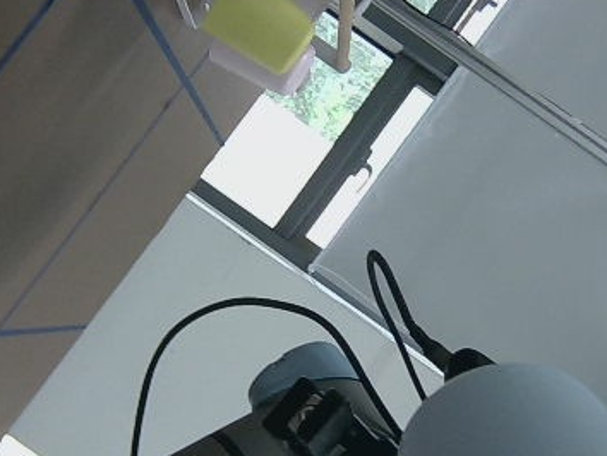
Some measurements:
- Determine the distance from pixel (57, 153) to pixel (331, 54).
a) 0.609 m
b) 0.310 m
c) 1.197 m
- b)
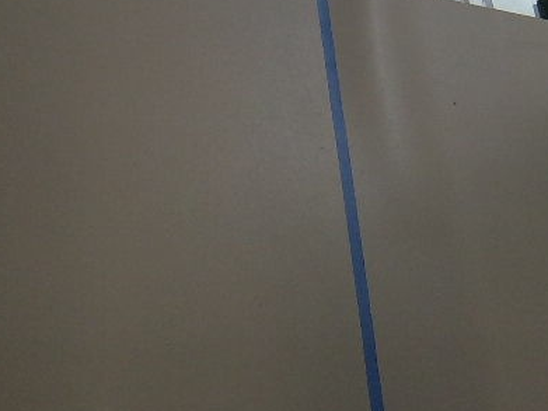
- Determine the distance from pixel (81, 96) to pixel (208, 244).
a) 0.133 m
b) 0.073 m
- a)
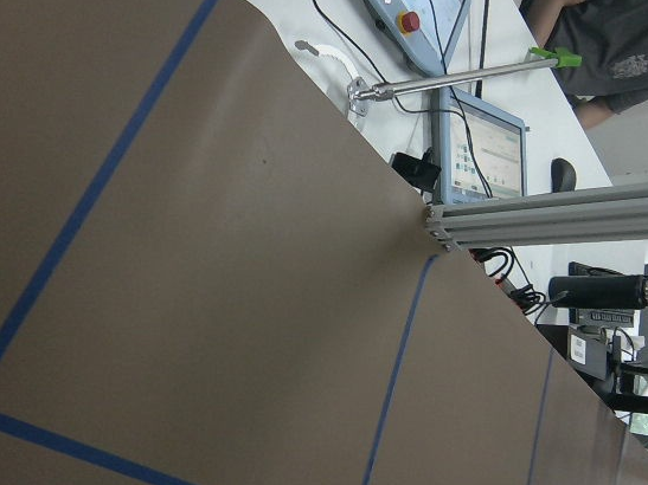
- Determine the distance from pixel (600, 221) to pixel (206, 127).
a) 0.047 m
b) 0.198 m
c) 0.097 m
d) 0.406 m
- d)
